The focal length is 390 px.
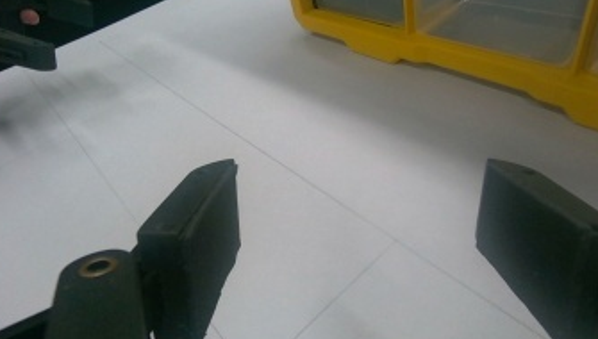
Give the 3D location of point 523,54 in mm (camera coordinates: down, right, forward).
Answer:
(-73, 142, 236)

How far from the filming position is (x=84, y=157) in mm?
331

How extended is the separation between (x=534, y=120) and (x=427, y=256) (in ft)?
0.395

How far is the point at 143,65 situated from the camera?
17.27 inches

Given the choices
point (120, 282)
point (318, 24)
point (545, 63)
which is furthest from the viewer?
point (318, 24)

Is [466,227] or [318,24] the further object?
[318,24]

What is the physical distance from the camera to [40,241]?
268 millimetres

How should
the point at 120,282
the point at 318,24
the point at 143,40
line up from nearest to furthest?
1. the point at 120,282
2. the point at 318,24
3. the point at 143,40

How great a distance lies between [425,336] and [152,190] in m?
0.205

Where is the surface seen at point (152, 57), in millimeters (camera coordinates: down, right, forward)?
(-127, -165, 450)

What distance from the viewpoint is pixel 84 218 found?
27.6 cm

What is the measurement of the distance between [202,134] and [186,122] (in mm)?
28

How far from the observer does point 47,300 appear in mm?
231

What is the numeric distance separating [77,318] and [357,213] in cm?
17.9

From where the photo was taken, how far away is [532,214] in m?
0.078

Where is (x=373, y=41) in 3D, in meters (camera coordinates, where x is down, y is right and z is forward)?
(-0.106, 0.063, 0.318)

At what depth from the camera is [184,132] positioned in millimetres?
323

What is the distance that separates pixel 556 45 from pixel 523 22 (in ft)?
0.076

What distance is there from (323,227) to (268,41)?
25.7 centimetres

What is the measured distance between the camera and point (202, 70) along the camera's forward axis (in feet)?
1.303

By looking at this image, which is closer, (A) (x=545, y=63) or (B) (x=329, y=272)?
(B) (x=329, y=272)

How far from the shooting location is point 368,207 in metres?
0.222

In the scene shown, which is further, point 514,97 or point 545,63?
point 514,97
